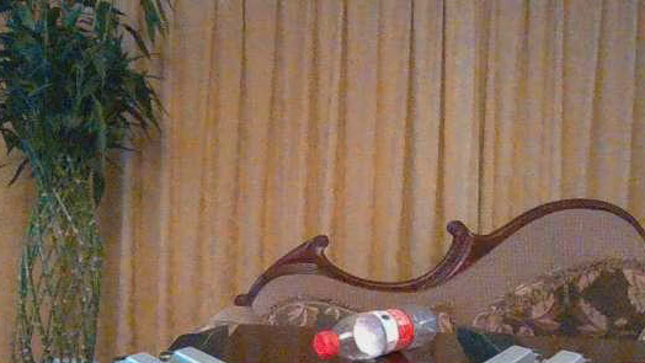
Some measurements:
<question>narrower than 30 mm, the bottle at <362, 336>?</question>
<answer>No.</answer>
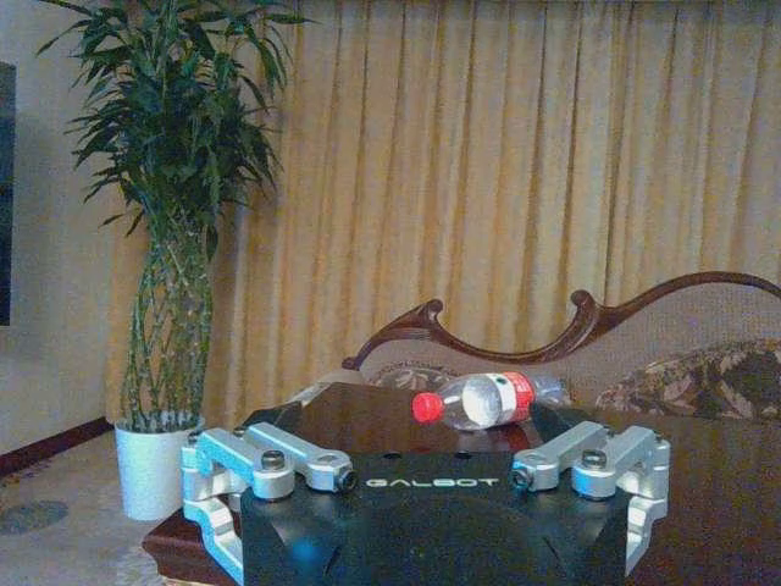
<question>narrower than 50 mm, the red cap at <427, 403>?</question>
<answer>Yes.</answer>
